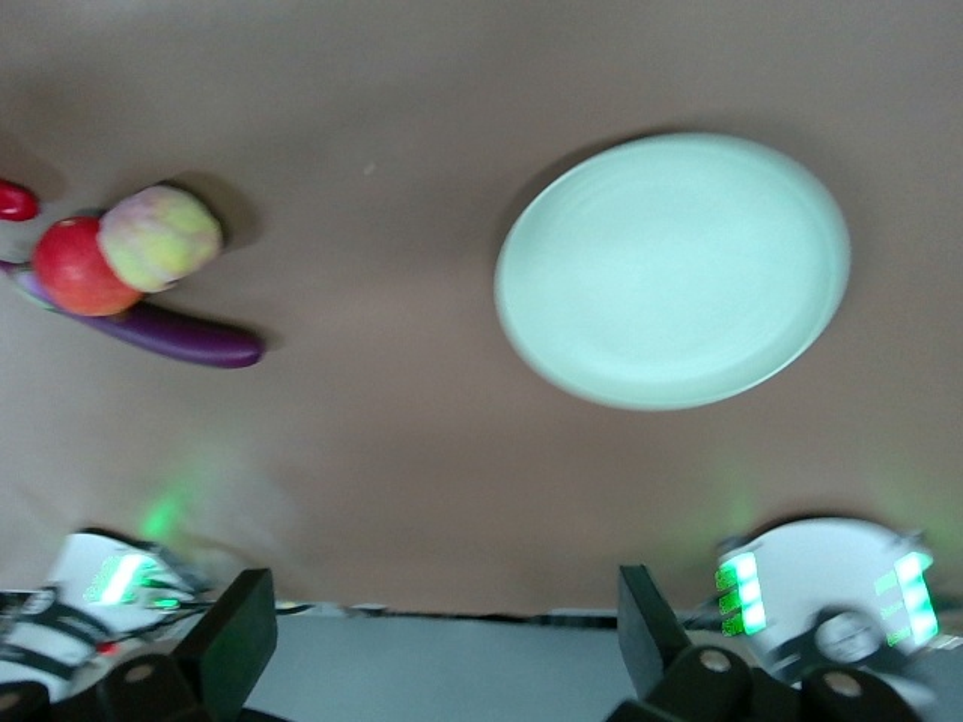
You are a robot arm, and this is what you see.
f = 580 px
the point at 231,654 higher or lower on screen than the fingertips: Lower
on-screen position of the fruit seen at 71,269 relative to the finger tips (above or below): Above
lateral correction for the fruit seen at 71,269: Left
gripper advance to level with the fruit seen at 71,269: 28.5 cm
